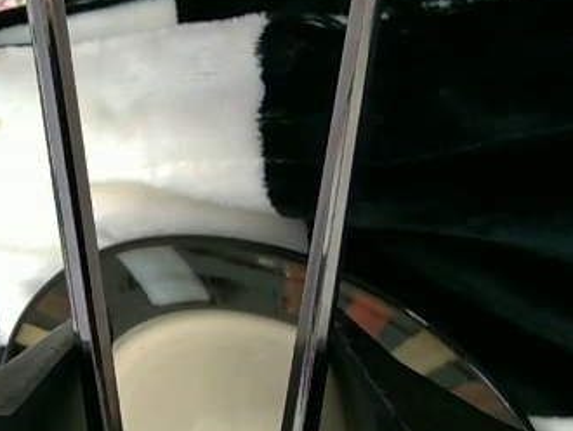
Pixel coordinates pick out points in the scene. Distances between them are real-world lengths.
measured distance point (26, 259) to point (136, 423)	8 centimeters
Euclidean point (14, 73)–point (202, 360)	12 centimeters
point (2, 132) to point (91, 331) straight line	14 centimeters
